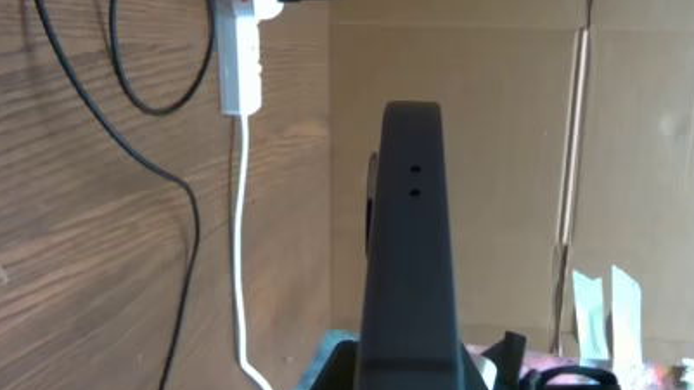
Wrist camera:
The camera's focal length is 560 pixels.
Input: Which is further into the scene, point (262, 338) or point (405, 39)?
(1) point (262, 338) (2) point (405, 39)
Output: (2) point (405, 39)
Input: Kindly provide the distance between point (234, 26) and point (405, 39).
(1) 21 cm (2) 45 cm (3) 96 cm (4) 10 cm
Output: (2) 45 cm
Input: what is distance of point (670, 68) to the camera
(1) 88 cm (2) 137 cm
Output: (1) 88 cm
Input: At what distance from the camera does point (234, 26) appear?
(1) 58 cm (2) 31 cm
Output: (1) 58 cm
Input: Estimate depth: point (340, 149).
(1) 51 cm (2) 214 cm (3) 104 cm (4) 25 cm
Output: (3) 104 cm
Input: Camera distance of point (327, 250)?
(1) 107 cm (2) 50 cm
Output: (1) 107 cm
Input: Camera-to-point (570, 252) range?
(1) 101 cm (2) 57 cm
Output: (1) 101 cm
